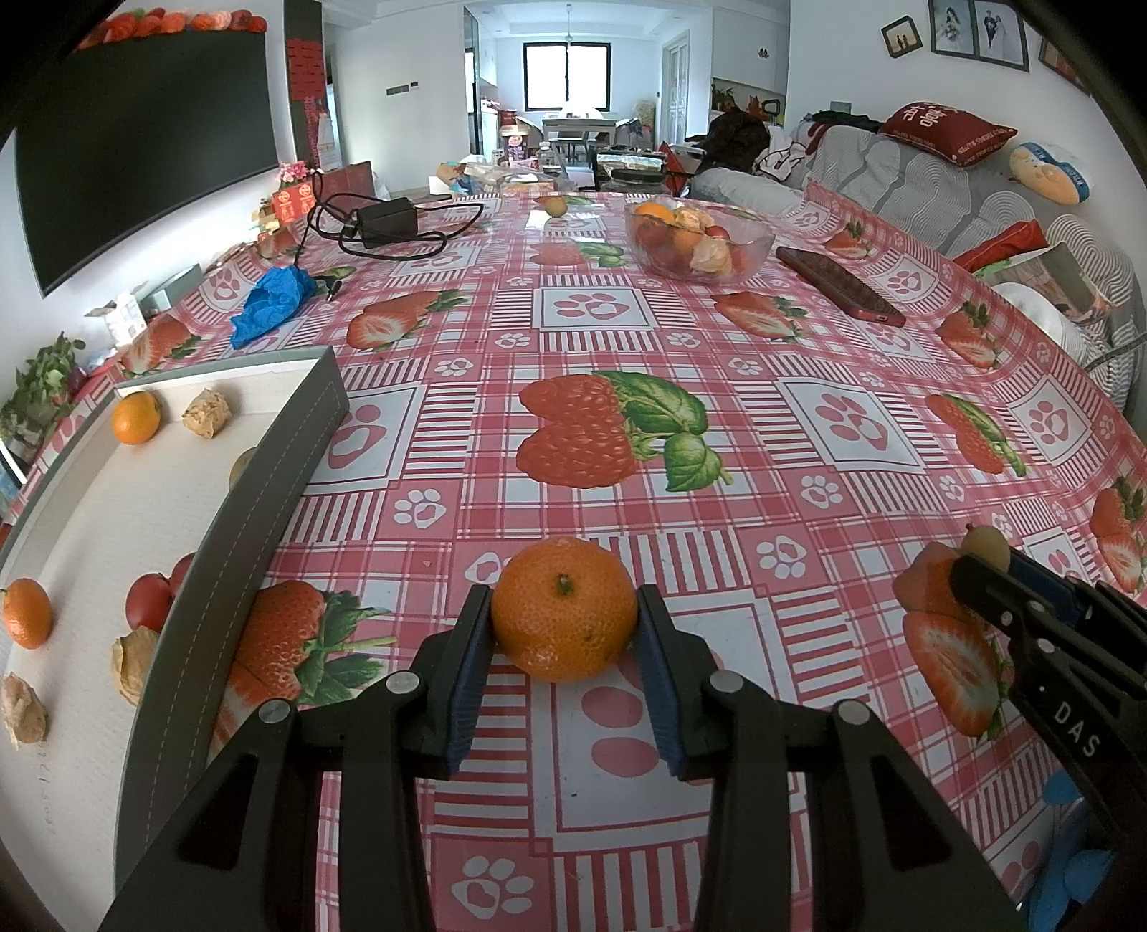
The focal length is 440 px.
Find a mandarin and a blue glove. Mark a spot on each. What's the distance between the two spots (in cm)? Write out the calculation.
Mandarin: pixel (563, 606), depth: about 9.7 cm
Blue glove: pixel (280, 292), depth: about 28.9 cm
Gap across the image: about 30.6 cm
Depth gap = 28.9 - 9.7 = 19.2 cm
Total distance = sqrt(gap across the image^2 + depth gap^2) = sqrt(30.6^2 + 19.2^2) = 36.1 cm
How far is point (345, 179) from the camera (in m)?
1.900
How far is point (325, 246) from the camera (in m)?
0.447
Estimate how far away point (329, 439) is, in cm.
18.1
